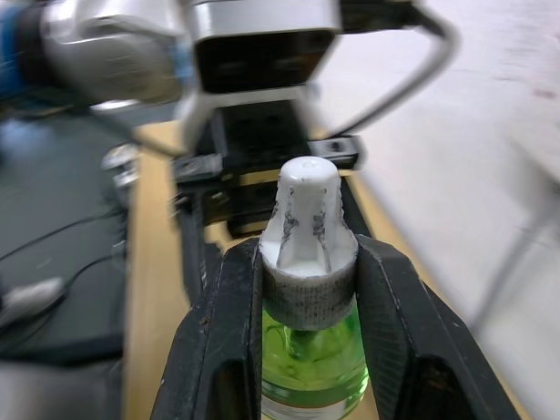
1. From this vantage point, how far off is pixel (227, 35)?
9.7 centimetres
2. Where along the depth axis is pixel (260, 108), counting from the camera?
14.0 centimetres
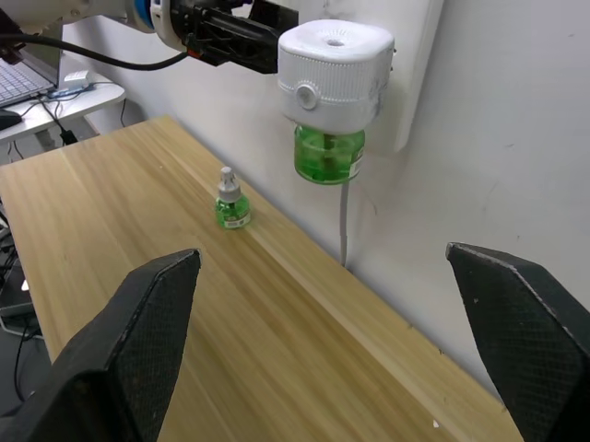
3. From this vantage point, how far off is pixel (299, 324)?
35.3 centimetres
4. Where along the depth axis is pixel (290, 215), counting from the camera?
48.3 centimetres
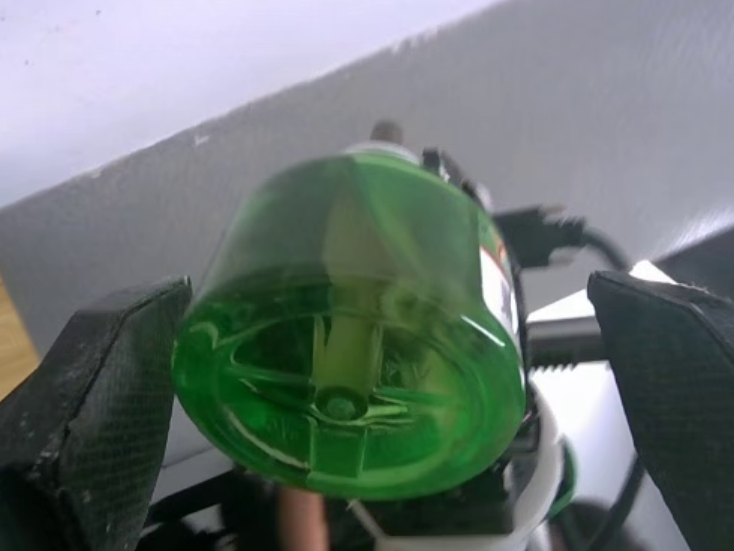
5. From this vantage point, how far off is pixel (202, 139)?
64.1 centimetres
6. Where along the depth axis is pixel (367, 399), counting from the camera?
8.3 centimetres
